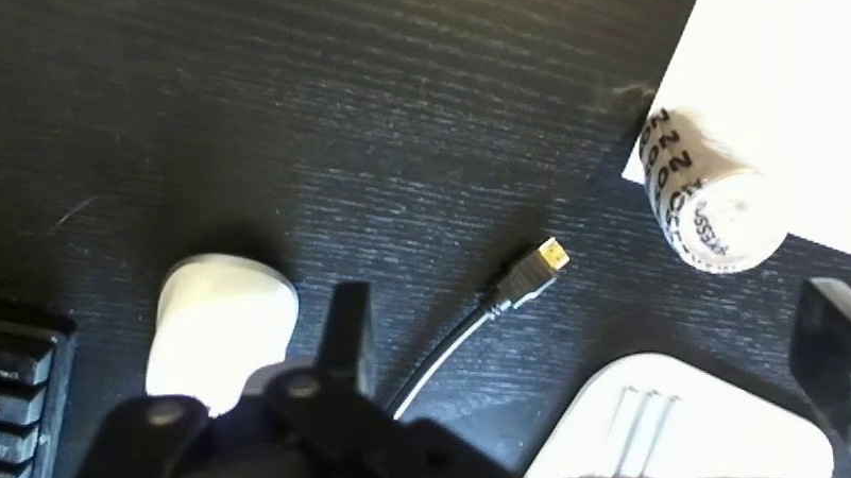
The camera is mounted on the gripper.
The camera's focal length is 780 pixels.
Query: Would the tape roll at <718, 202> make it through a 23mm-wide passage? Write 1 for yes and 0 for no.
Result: 0
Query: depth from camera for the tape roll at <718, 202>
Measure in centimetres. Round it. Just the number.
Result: 31
